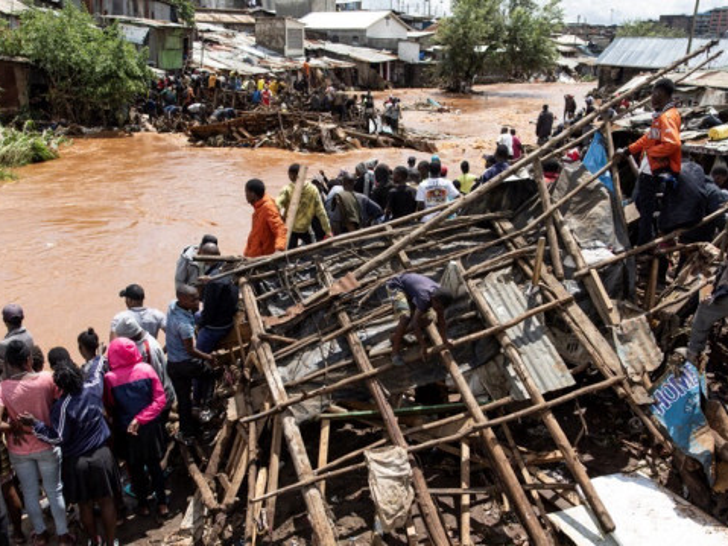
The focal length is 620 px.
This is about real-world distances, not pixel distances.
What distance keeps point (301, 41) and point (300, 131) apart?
18.6 m

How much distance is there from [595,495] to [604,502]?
422 mm

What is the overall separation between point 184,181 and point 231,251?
6328 mm

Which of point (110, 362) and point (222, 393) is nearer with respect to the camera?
point (110, 362)

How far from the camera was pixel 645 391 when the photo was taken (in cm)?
463

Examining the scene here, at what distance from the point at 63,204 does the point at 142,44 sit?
15981 mm

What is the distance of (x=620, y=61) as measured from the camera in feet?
106

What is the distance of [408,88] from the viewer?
152 feet

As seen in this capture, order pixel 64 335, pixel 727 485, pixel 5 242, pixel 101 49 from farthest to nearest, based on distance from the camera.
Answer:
1. pixel 101 49
2. pixel 5 242
3. pixel 64 335
4. pixel 727 485

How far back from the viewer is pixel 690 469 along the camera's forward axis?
4.59 meters

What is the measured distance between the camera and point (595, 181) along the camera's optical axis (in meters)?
5.86

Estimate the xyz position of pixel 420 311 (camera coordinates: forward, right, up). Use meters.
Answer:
(4.50, 0.41, -0.28)

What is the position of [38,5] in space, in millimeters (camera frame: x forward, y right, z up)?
(27092, -14172, 11662)

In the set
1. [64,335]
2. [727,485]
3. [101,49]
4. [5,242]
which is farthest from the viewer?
[101,49]

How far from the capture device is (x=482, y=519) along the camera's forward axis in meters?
4.66

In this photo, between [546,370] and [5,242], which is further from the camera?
[5,242]

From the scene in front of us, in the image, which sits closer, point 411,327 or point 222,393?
point 411,327

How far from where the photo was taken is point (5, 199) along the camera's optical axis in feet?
49.3

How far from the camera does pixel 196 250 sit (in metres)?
6.43

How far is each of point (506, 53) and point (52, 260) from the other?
40.9m

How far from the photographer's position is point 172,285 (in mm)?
10458

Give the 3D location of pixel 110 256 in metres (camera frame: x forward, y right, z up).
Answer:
(11.78, -4.81, 0.32)

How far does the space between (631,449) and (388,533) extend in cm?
229
